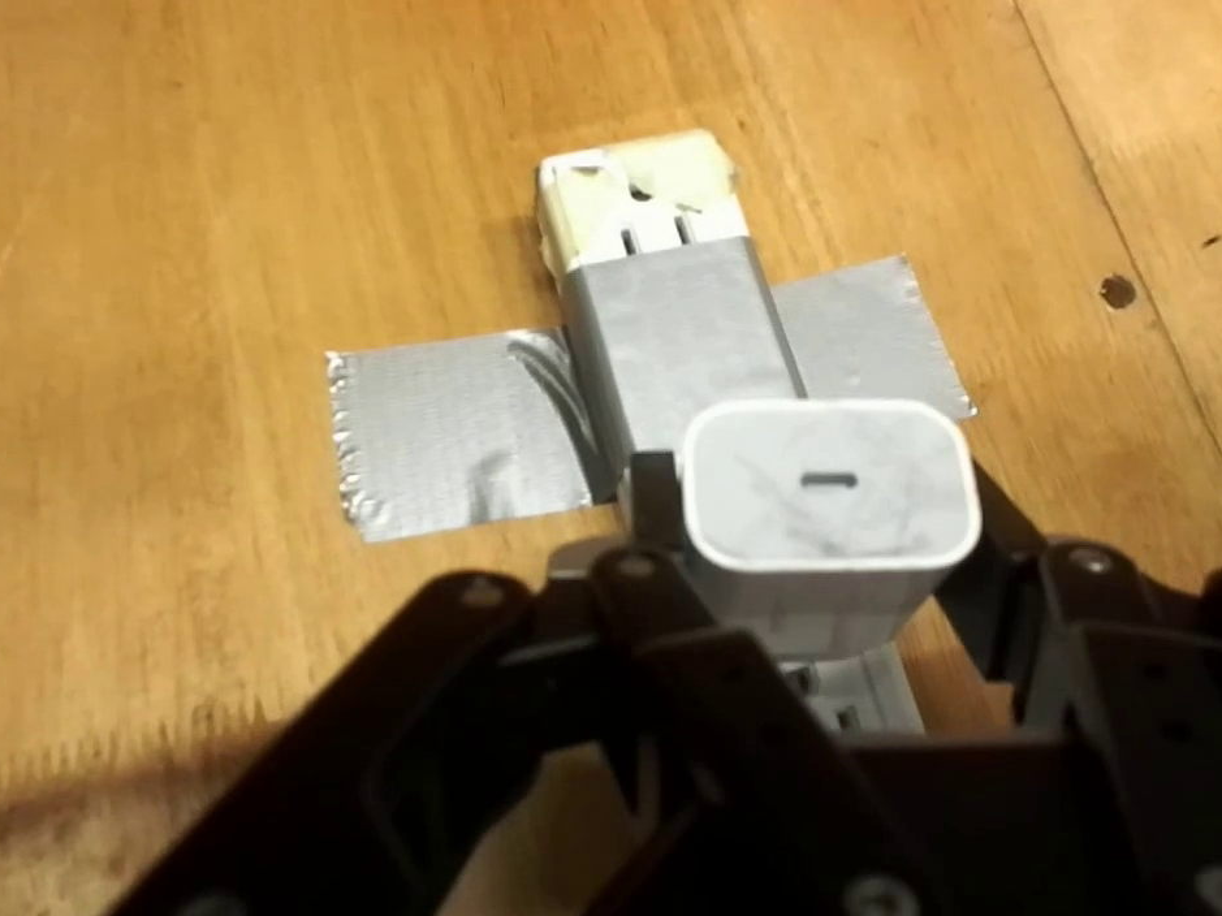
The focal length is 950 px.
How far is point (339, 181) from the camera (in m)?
0.248
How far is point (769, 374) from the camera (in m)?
0.210
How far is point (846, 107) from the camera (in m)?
0.270
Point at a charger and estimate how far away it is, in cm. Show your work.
Position in the image: (832, 531)
Opposite edges: (682, 535), (981, 518)
Size in pixels = √((981 − 682)² + (535 − 518)²) = 299 px
Actual size ≈ 4.4 cm
Distance = focal length × actual size / size in pixels = 950 × 4.4 / 299 = 14.0 cm
